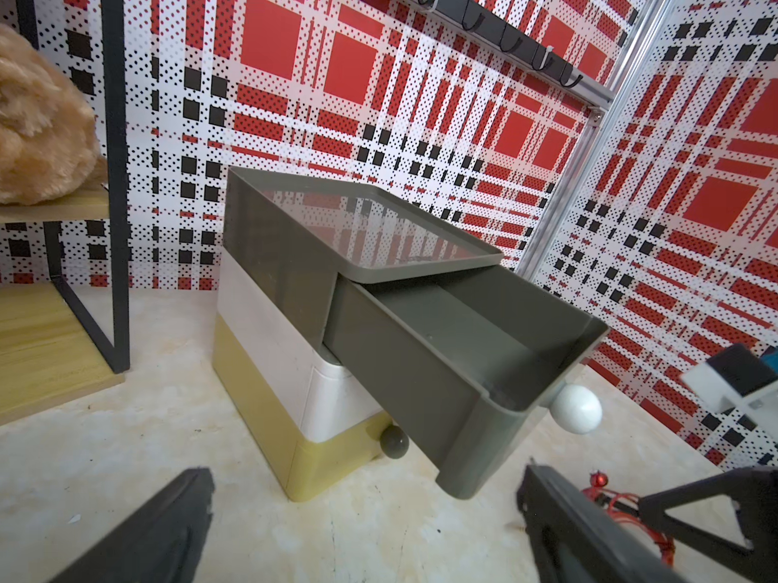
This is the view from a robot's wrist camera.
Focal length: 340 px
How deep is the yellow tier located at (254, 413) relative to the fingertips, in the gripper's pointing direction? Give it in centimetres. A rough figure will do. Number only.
18
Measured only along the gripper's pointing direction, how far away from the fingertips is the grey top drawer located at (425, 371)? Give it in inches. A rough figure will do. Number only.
3
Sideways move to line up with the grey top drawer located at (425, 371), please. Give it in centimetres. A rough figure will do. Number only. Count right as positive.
+3
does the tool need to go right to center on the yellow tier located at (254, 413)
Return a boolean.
false
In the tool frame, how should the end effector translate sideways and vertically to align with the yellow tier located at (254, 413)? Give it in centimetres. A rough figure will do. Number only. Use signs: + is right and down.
-11, +15
